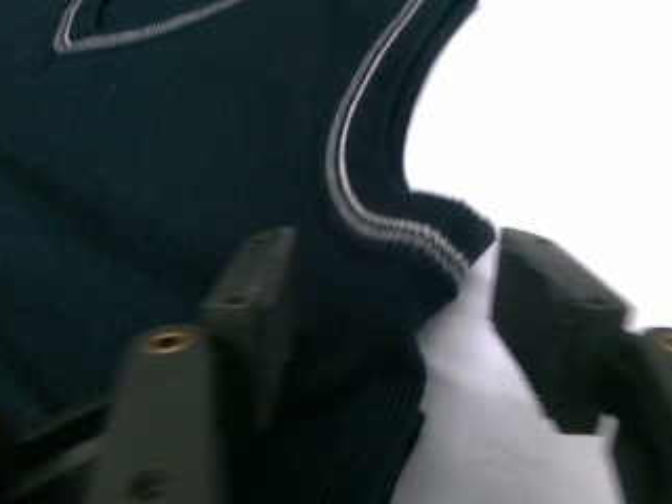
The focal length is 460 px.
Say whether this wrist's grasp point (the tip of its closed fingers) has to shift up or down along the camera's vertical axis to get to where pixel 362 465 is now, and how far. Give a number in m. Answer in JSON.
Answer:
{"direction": "down", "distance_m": 0.038}

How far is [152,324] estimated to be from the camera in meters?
0.143

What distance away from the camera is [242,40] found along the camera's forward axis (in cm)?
22.7

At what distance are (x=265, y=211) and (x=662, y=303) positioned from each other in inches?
5.13

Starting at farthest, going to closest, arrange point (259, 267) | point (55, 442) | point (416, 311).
point (416, 311) > point (259, 267) > point (55, 442)

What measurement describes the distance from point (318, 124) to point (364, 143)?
2.3 cm

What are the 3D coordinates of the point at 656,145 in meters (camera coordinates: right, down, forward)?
(0.119, -0.039, 0.163)

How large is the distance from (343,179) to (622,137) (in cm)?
10.8

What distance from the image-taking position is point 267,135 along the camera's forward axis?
7.45 inches

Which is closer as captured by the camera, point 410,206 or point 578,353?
point 578,353

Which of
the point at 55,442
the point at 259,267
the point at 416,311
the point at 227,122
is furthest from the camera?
the point at 227,122

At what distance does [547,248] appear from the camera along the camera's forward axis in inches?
3.49

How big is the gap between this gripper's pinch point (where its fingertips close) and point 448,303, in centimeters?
3.0

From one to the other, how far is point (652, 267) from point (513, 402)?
0.198 feet

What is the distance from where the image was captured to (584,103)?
7.15 inches

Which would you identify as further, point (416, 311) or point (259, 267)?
point (416, 311)

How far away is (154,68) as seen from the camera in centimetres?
23.1

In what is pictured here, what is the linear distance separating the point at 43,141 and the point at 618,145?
0.245 meters

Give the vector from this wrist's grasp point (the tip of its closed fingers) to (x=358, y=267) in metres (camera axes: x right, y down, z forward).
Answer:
(-0.007, -0.002, 0.030)

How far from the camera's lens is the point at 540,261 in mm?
84

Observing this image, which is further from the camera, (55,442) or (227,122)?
(227,122)

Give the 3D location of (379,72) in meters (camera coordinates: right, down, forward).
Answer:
(0.019, -0.077, 0.196)

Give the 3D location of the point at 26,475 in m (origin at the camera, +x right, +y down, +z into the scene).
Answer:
(-0.041, 0.029, 0.062)

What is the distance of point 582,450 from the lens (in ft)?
0.355

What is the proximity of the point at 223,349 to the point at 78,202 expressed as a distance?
145 millimetres

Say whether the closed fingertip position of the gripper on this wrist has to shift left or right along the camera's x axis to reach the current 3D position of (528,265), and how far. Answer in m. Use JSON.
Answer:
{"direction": "right", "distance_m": 0.022}

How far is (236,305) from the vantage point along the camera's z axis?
7.6 centimetres
